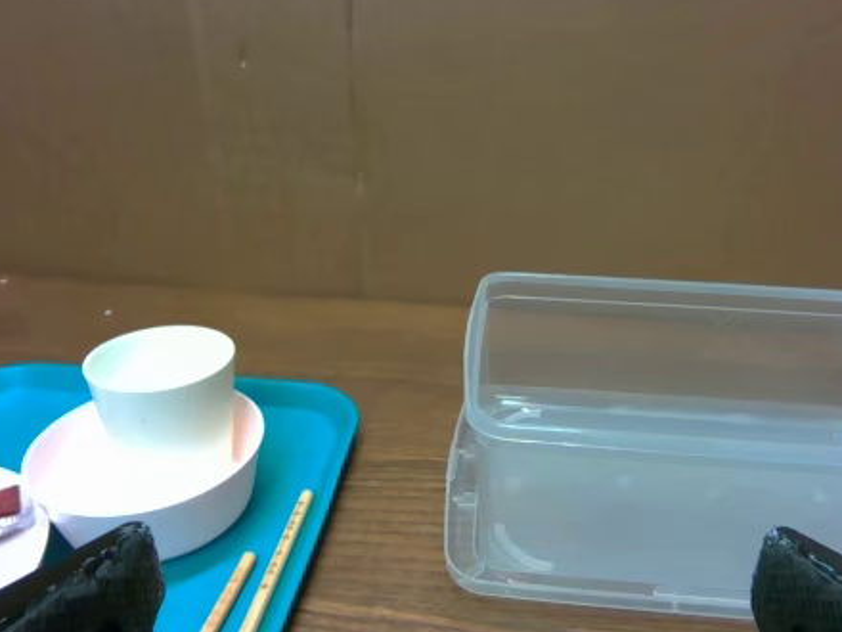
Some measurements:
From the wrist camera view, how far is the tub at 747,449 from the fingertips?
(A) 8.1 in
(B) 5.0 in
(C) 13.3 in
(A) 8.1 in
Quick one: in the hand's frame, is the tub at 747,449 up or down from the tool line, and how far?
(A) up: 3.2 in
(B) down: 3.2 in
(B) down: 3.2 in
